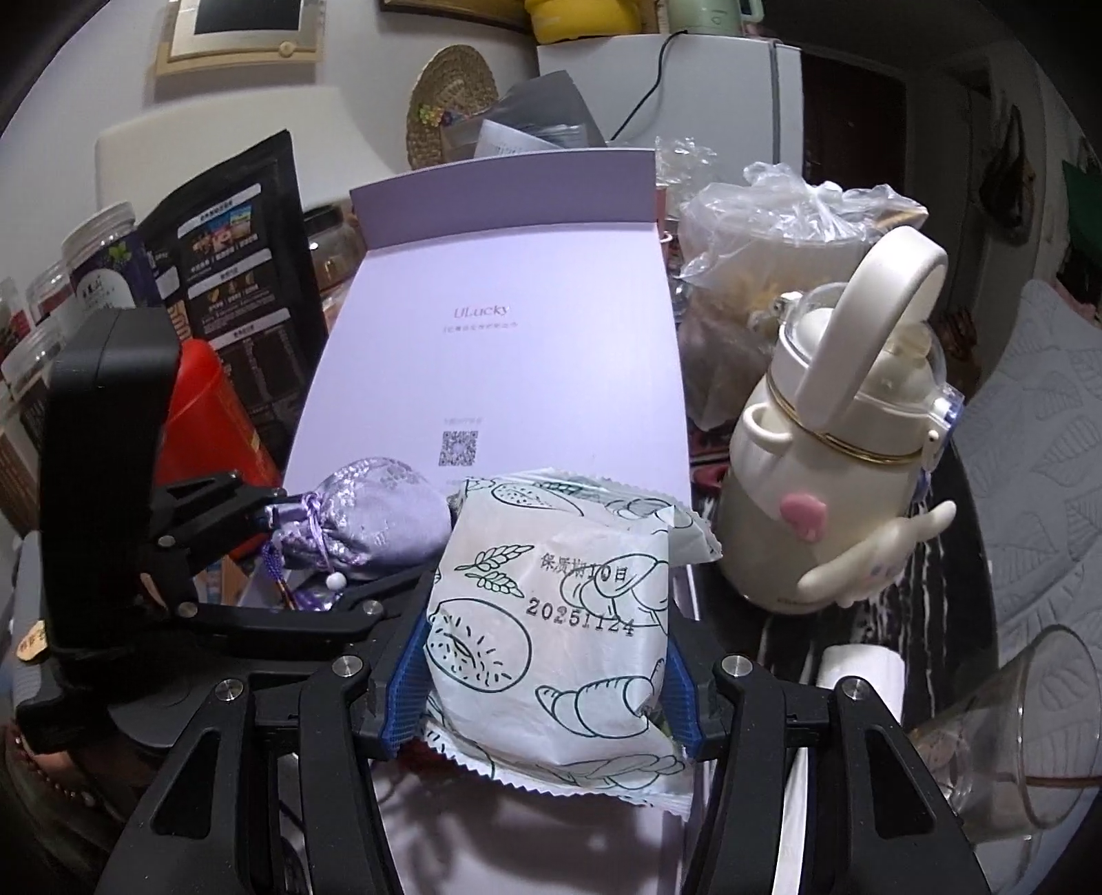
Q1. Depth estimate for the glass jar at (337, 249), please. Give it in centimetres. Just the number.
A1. 37.3

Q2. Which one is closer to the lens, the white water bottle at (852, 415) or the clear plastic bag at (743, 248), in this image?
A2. white water bottle

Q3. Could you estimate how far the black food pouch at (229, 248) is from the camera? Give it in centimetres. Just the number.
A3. 21.8

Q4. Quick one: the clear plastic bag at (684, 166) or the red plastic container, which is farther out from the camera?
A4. clear plastic bag

